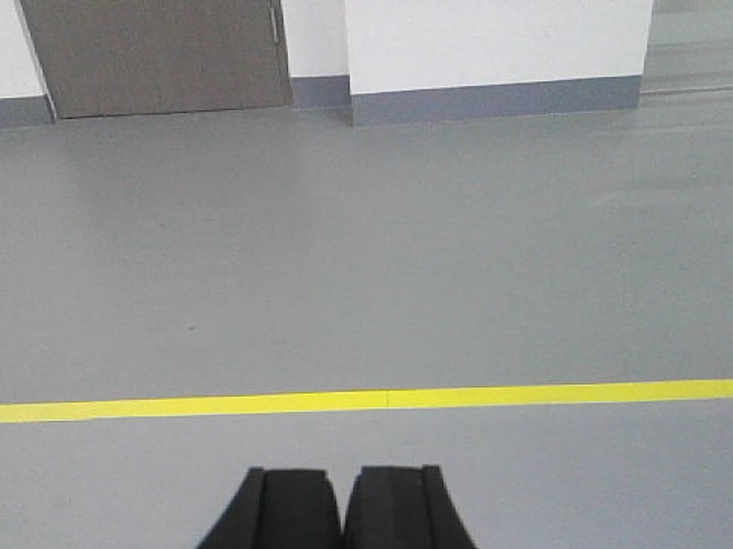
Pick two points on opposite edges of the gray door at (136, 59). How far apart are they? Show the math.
True span ≈ 92.2 cm
Endpoints: (38, 59), (287, 59)
Span in the image = 287 - 38 = 249 px
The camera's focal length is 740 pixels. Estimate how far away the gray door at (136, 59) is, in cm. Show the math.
Depth = focal length × true span / span in the image = 740 × 92.2 / 249 = 274.0 cm
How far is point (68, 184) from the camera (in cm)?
242.9
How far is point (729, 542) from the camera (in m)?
1.123
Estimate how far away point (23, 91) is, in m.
2.854
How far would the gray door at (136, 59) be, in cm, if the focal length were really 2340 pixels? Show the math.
Depth = focal length × true span / span in the image = 2340 × 92.2 / 249 = 866.5 cm
